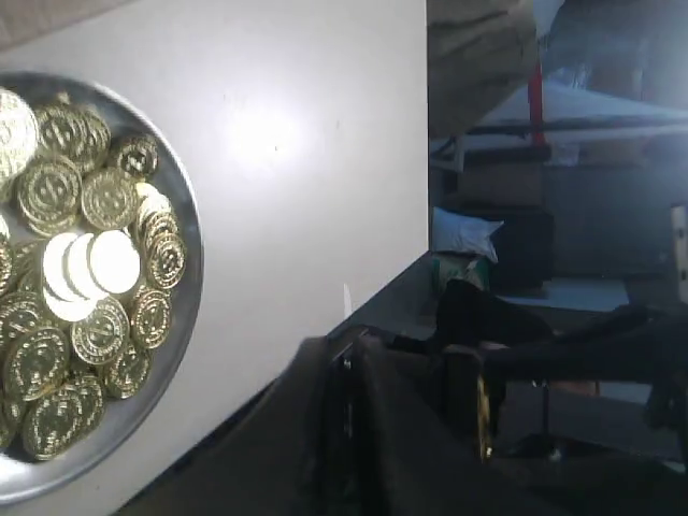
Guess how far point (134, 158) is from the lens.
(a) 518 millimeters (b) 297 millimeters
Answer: (b) 297 millimeters
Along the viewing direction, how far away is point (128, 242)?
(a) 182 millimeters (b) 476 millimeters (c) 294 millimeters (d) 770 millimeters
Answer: (c) 294 millimeters
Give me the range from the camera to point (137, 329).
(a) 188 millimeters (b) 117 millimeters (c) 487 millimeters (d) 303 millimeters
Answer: (d) 303 millimeters
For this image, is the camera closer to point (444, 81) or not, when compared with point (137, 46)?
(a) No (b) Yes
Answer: (a) No
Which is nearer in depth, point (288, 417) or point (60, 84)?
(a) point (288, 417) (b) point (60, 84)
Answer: (a) point (288, 417)
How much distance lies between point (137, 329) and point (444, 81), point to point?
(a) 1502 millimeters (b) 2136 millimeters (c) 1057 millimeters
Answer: (c) 1057 millimeters
